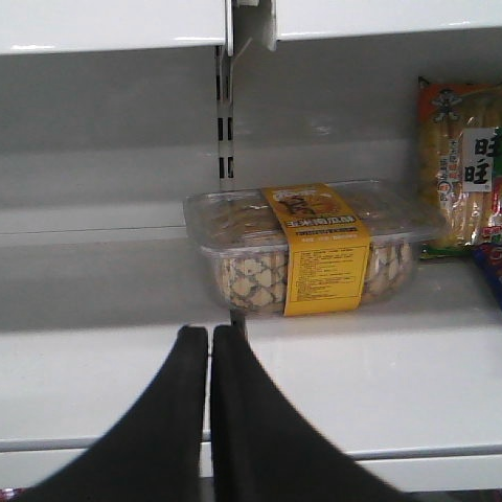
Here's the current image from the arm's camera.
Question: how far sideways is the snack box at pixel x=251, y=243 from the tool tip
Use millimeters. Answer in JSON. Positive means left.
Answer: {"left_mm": -39}

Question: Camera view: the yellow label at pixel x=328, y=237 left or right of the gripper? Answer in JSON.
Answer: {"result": "right"}

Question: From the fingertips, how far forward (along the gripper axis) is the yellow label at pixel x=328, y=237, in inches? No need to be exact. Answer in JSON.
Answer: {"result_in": 13}

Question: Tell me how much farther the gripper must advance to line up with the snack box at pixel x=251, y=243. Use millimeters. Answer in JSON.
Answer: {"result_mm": 331}

